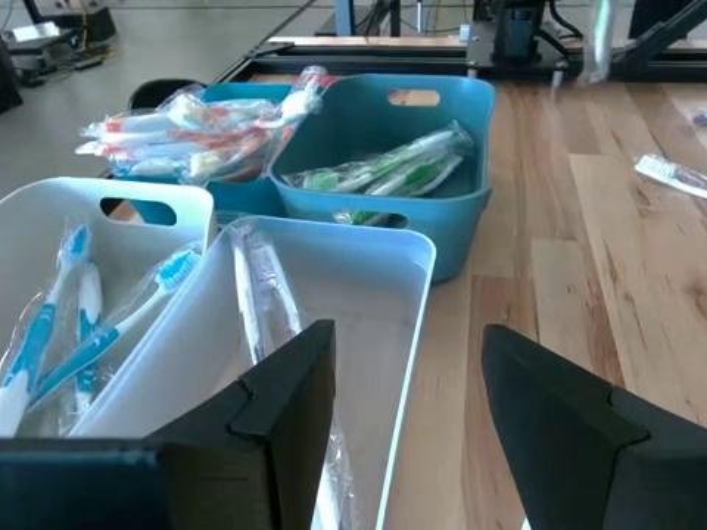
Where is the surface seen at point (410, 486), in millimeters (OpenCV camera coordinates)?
(27, 105, 224)

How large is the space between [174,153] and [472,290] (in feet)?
0.759

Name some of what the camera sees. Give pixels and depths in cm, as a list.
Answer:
- white bin (338, 280): 30.8 cm

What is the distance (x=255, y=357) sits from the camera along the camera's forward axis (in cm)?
23.6

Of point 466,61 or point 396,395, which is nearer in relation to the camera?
point 396,395

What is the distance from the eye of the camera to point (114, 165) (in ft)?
1.141

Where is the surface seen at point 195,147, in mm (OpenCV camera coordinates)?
(-115, -85, 351)

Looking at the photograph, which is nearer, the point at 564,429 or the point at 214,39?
the point at 564,429

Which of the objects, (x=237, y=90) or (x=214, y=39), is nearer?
(x=237, y=90)

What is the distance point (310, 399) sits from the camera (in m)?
0.076

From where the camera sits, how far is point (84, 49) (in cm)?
367.4

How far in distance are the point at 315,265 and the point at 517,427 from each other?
22.6 cm

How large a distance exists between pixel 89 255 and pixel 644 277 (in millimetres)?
373

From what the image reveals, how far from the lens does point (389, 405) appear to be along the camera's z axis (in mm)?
259

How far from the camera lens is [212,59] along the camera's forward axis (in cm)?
347.9

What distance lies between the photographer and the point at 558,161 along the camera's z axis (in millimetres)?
451

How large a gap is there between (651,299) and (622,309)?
0.94 inches

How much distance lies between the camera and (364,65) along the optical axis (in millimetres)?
654
